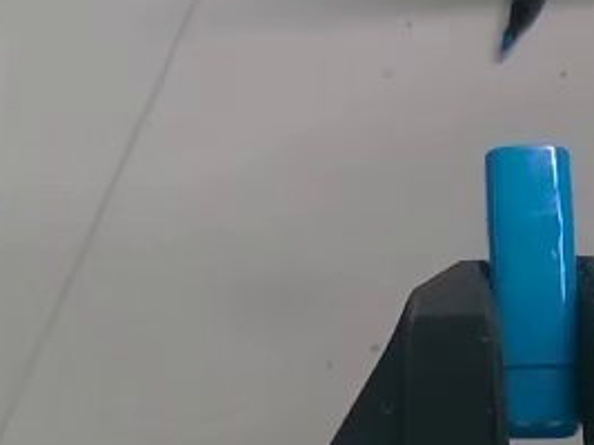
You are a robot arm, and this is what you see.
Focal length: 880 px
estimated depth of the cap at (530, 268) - 9.3 cm
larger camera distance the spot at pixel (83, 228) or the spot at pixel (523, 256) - The spot at pixel (83, 228)
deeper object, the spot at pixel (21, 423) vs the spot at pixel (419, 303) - The spot at pixel (21, 423)
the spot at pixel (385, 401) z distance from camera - 7.6 cm
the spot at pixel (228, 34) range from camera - 37.0 cm
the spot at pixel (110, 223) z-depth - 32.5 cm
